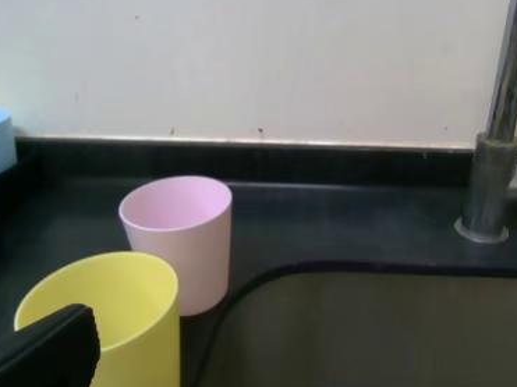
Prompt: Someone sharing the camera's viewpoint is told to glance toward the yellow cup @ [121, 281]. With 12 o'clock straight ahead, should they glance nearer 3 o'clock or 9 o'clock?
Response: 9 o'clock.

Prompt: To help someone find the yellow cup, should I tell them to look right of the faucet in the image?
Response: No.

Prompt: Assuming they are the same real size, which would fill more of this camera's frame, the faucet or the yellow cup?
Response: The yellow cup.

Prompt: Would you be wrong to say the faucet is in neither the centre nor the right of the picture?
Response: Yes.

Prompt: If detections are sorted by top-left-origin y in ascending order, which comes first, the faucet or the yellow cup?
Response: The faucet.

